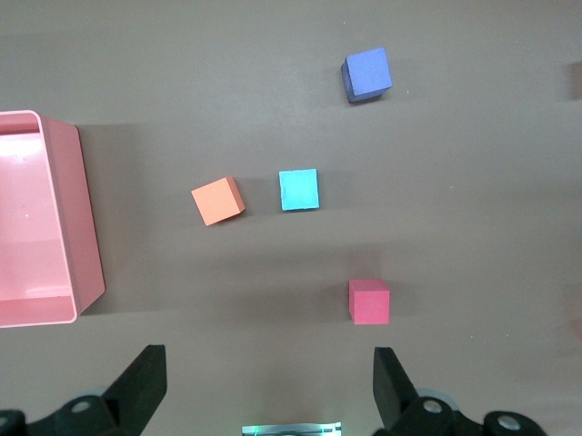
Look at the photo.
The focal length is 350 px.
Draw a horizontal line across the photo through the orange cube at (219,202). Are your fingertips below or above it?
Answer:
below
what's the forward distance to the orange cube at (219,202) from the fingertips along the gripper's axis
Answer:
0.397 metres
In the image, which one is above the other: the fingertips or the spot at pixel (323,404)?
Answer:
the fingertips
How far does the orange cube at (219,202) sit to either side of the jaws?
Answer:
left by 0.107 metres
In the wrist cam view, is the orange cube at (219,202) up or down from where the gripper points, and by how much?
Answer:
up by 0.059 metres
